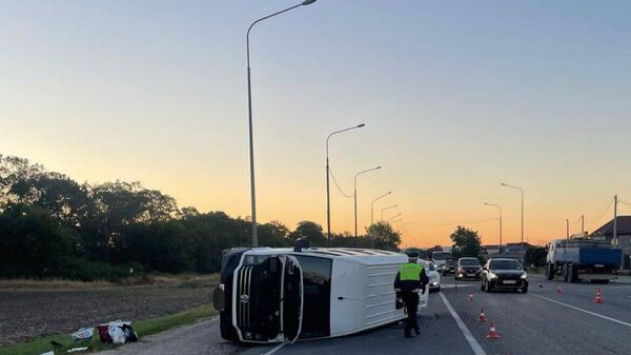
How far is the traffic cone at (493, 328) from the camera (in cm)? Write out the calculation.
Opposite edges: (491, 321), (491, 339)
Physical span ≈ 36.0 cm
Span in pixels = 339 − 321 = 18 px
Focal length ≈ 710 px
Distance = focal length × physical span / span in pixels = 710 × 36.0 / 18 = 1420.0 cm
